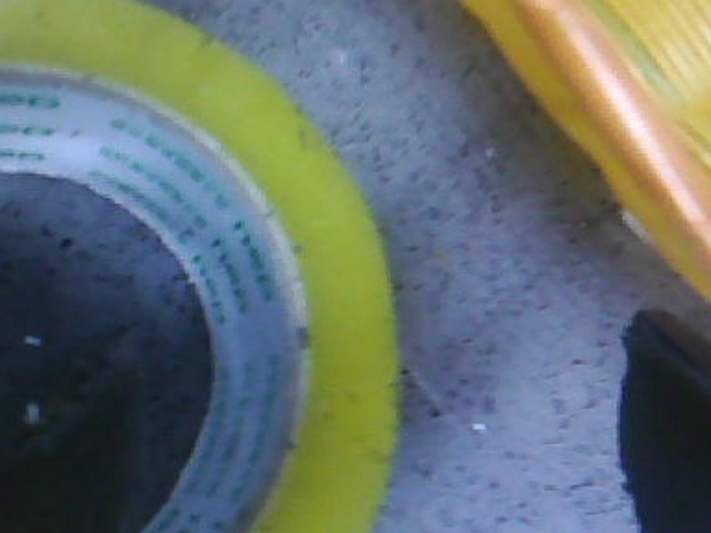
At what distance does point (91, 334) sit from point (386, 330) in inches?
2.20

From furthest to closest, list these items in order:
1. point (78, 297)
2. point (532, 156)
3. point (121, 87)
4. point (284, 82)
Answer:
point (532, 156)
point (284, 82)
point (78, 297)
point (121, 87)

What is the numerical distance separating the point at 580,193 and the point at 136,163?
0.362 ft

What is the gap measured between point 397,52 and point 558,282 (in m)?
0.064

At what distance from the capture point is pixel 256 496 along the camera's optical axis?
14.5 cm

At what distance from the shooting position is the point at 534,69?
0.558 ft

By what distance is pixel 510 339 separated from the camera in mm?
203

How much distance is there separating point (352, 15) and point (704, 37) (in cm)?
9.9

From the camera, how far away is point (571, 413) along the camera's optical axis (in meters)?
0.205

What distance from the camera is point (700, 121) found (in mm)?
229

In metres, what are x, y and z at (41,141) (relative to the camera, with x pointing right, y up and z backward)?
(-0.053, 0.021, -0.155)

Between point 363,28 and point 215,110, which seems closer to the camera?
point 215,110

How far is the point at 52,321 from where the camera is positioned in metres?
0.169

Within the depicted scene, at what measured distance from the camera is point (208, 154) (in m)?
0.150

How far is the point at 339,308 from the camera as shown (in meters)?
0.151

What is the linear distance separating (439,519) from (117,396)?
103 mm

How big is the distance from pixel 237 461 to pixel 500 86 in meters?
0.109

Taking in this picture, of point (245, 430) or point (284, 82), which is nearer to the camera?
point (245, 430)

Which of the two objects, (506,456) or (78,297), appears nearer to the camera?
(78,297)

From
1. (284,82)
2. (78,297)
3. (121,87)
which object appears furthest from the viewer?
(284,82)

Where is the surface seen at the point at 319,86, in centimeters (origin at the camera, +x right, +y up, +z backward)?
(-0.8, 3.9, -19.6)

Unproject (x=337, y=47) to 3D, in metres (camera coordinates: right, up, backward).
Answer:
(-0.004, 0.049, -0.199)

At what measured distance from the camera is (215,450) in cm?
16.2
